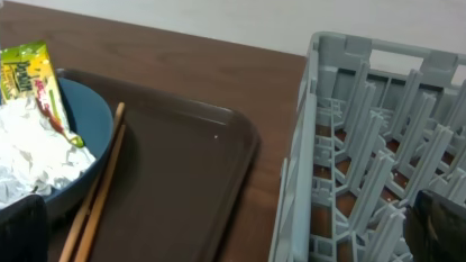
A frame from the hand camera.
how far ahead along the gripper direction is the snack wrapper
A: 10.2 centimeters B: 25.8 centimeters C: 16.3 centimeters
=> B
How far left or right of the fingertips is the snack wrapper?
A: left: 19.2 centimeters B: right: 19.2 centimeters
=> A
